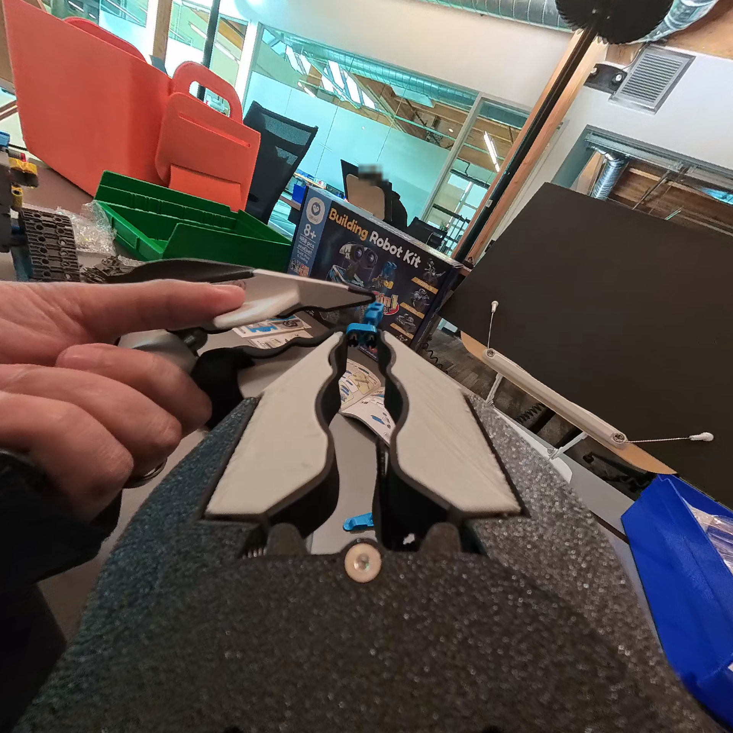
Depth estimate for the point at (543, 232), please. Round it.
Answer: Close to 50 centimeters.
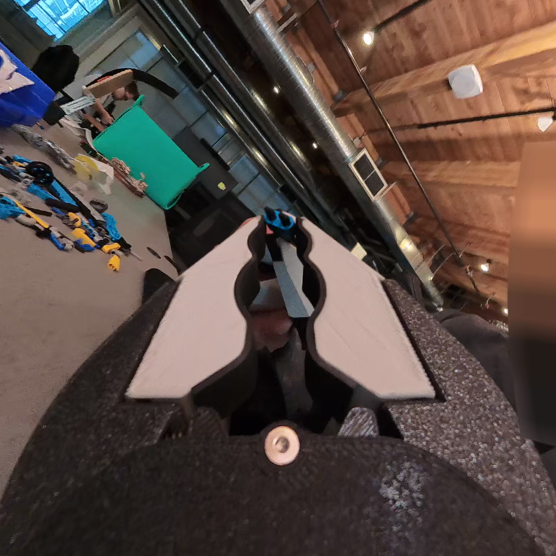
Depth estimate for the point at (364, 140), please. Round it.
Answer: Close to 448 centimeters.
